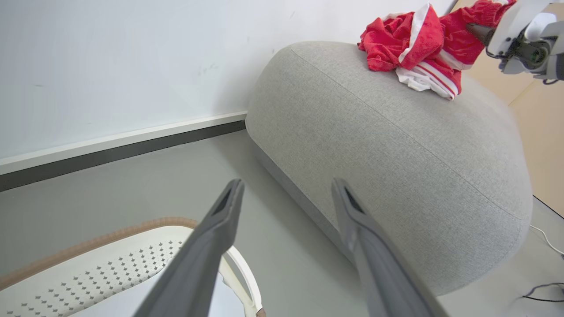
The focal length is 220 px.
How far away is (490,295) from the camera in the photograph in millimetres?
562

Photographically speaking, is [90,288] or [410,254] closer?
[90,288]

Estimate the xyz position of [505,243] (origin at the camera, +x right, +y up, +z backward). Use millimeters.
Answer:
(307, -117, -275)

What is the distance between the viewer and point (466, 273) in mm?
297

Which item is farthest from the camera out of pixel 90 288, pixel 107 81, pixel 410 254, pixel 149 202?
pixel 149 202

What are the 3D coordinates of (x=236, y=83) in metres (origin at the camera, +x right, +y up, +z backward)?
(-0.121, 0.202, -0.588)

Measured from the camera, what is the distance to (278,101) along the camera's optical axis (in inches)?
17.42

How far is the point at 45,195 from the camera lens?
15.16 inches

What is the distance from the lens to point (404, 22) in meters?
0.405

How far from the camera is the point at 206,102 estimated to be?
0.566 metres

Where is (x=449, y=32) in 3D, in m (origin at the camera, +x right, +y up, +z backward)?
(0.292, 0.220, -0.369)

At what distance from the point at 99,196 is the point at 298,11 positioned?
2.062 feet

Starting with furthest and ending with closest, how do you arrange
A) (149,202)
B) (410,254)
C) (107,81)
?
(149,202) > (107,81) > (410,254)

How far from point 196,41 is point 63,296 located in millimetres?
467

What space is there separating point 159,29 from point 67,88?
184 mm

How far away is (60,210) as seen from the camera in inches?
14.85

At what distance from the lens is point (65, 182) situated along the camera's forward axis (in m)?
0.416

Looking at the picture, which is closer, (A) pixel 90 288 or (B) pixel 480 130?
(A) pixel 90 288

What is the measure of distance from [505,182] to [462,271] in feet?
0.474

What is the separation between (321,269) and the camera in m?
0.460

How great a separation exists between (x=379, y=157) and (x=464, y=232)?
0.153 meters

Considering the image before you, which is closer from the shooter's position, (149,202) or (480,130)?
(480,130)

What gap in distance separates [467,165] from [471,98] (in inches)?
9.88
